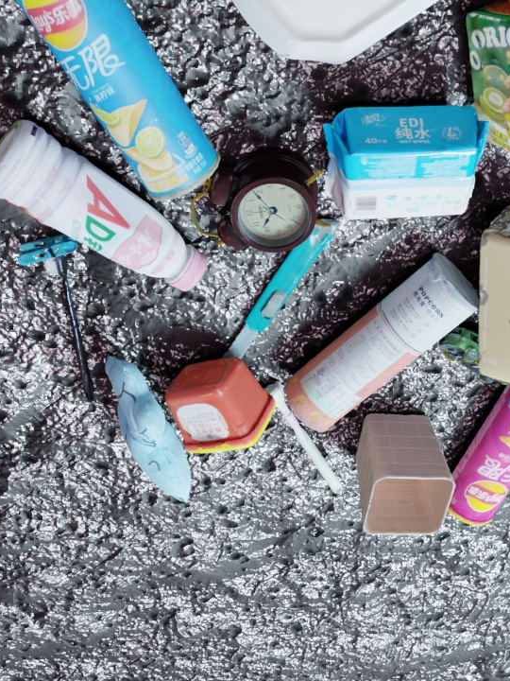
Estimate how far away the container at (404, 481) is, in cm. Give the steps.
Edges: (404, 414), (404, 534)
Actual size across the view ≈ 13.4 cm
Size in the image = 534 − 414 = 120 px
Focal length ≈ 870 px
Depth = focal length × actual size ÷ size in the image = 870 × 13.4 ÷ 120 = 97.2 cm
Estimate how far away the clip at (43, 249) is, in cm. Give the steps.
Edges: (17, 259), (77, 243)
Actual size across the view ≈ 5.7 cm
Size in the image = √((77 − 17)² + (259 − 243)²) = 62 px
Depth = focal length × actual size ÷ size in the image = 870 × 5.7 ÷ 62 = 80.0 cm
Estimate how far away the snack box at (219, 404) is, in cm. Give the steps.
Edges: (165, 403), (274, 403)
Actual size across the view ≈ 11.2 cm
Size in the image = 274 − 165 = 109 px
Depth = focal length × actual size ÷ size in the image = 870 × 11.2 ÷ 109 = 89.4 cm
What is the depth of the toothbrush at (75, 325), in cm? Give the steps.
Edges: (54, 257), (87, 399)
Actual size across the view ≈ 14.3 cm
Size in the image = √((87 − 54)² + (399 − 257)²) = 146 px
Depth = focal length × actual size ÷ size in the image = 870 × 14.3 ÷ 146 = 85.2 cm
